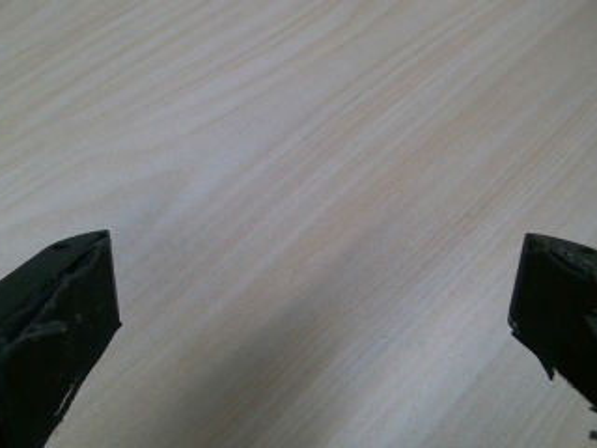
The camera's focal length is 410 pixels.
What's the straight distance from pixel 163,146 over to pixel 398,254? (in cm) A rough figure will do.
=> ~11cm
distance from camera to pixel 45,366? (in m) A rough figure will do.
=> Somewhere near 0.07m.
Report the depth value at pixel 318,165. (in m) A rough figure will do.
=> About 0.17m.
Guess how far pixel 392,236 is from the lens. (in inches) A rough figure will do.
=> The depth is 7in.
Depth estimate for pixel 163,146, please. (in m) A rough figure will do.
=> It's about 0.16m away.
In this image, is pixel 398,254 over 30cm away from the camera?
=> no
